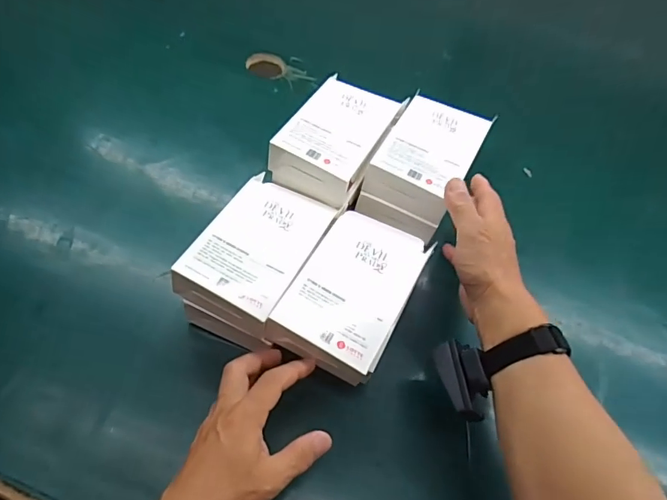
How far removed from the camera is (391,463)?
1.377 feet

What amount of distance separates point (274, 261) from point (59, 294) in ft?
0.82

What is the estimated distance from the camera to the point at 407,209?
53.8cm

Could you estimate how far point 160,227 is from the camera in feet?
1.77

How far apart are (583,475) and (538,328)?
0.370 feet

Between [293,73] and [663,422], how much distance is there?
63.0 cm

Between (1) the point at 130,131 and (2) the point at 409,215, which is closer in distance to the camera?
(2) the point at 409,215

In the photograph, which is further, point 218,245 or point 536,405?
point 218,245

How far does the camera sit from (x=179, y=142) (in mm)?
617

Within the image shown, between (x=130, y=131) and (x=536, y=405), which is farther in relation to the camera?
(x=130, y=131)

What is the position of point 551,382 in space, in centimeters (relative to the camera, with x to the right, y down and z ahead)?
(16.1, 10.0, 34.8)

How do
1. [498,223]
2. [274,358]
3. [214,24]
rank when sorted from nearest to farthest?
[274,358]
[498,223]
[214,24]

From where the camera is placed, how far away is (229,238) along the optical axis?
0.43 meters

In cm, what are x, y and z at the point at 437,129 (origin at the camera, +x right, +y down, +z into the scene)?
(11.6, -13.3, 55.5)

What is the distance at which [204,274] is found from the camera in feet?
1.33

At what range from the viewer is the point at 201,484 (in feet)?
1.03

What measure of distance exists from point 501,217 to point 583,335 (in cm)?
17.5

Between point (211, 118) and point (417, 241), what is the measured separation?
1.111 ft

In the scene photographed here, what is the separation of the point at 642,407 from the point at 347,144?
1.334 feet

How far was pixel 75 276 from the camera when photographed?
0.50 m

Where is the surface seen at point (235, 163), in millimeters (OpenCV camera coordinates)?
(-126, -106, 604)

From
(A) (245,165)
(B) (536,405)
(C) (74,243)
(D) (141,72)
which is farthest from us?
(D) (141,72)

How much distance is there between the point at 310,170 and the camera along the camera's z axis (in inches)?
20.26
